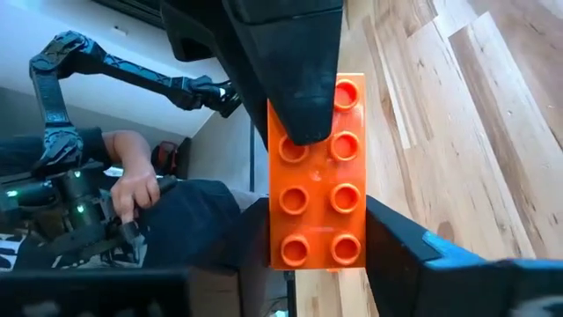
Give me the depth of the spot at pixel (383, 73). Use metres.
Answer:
0.411 m
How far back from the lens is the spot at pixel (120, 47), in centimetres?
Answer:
276.6 cm
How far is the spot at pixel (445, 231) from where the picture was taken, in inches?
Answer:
11.5 in
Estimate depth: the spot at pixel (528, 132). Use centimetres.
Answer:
25.6 cm
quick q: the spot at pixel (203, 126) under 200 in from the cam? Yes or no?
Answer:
yes
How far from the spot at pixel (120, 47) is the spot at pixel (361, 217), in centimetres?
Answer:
333.1 cm
